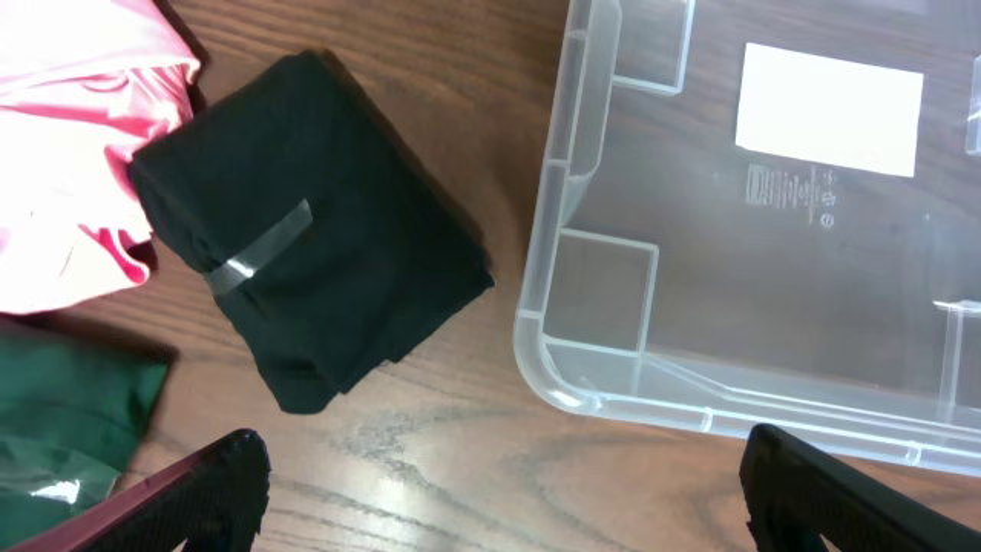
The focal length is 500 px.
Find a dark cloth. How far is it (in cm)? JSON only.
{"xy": [376, 275], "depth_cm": 26.7}
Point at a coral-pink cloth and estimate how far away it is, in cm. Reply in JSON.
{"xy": [100, 66], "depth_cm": 26.9}
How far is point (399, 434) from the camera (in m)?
0.303
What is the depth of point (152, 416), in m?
0.294
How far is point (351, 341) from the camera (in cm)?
25.6
